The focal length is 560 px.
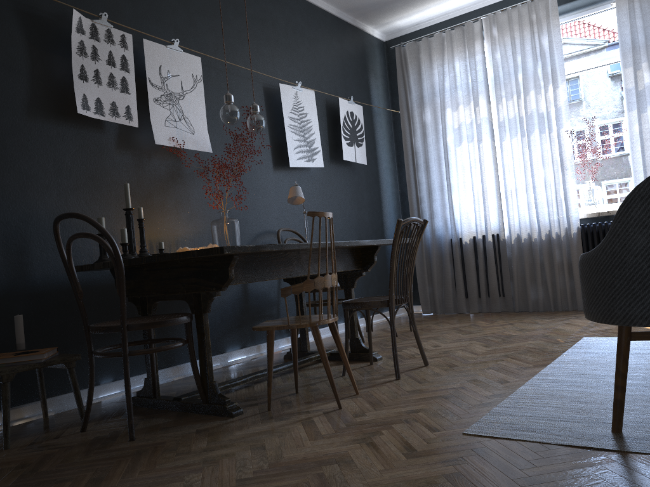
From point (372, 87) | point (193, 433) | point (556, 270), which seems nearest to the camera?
point (193, 433)

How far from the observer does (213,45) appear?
3982 millimetres

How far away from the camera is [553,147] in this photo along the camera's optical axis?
4.91 meters

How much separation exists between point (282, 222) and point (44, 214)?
1.90 metres

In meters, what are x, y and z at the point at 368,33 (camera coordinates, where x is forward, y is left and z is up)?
(5.82, -0.45, 2.27)

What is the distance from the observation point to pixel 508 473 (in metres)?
1.54

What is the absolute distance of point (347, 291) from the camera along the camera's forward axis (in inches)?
138

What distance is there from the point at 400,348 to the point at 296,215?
56.6 inches

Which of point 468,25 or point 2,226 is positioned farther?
point 468,25

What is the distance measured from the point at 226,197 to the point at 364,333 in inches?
70.2

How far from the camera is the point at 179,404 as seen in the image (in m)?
2.60

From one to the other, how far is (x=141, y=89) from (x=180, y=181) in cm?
60

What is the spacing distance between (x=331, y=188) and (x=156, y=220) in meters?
1.94

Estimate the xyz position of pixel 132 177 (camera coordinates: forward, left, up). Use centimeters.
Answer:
(334, 114, 44)

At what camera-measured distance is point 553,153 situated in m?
4.91

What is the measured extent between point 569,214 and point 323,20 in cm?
280

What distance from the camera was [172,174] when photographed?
3.58 metres

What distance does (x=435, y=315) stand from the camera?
558 centimetres

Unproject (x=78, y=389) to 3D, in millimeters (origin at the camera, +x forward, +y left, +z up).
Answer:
(2527, 1107, -614)

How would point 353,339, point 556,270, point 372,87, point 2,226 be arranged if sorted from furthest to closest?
point 372,87 > point 556,270 > point 353,339 > point 2,226

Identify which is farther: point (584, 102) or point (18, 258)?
point (584, 102)

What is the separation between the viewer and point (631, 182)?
16.3 feet

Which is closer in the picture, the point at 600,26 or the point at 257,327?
the point at 257,327
